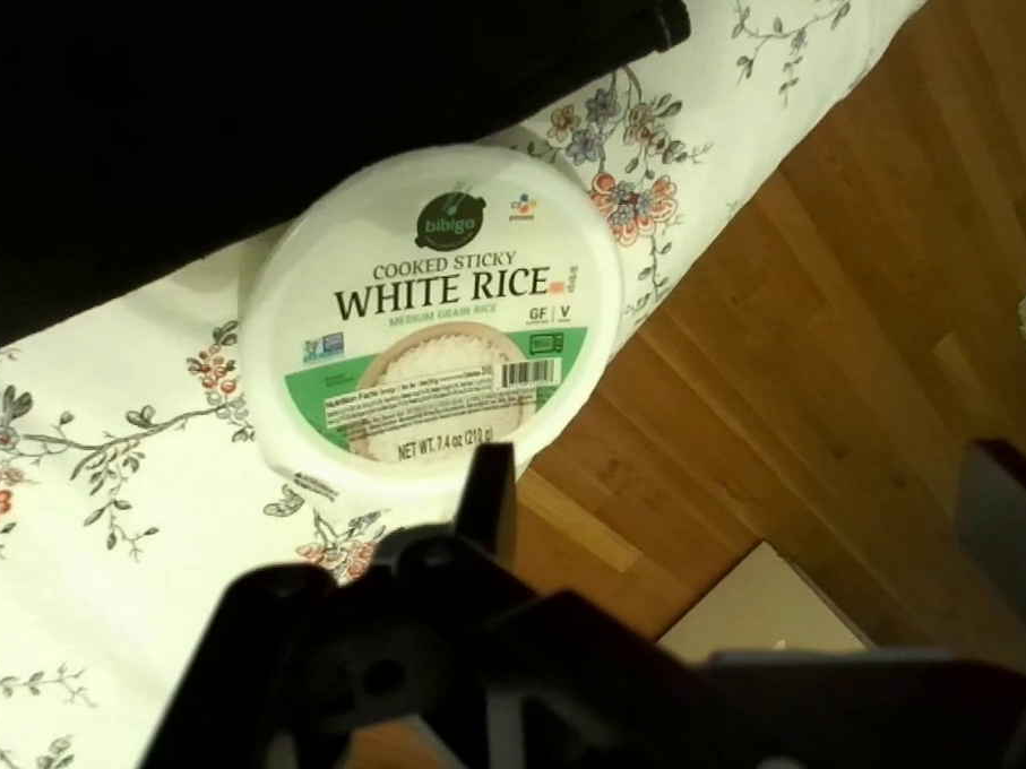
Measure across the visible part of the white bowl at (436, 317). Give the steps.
Physical span ≈ 13.4 cm
Opposite edges: (244, 378), (620, 264)
Span in the image = sqrt((620 - 244)^2 + (378 - 264)^2) = 393 px
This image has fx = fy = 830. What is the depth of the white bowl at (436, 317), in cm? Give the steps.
Distance = focal length * physical span / span in the image = 830 * 13.4 / 393 = 28.3 cm
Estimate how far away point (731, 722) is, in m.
0.07
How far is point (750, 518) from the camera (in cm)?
163.6
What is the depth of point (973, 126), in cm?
141.6
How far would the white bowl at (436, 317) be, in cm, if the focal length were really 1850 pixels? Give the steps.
Distance = focal length * physical span / span in the image = 1850 * 13.4 / 393 = 63.1 cm
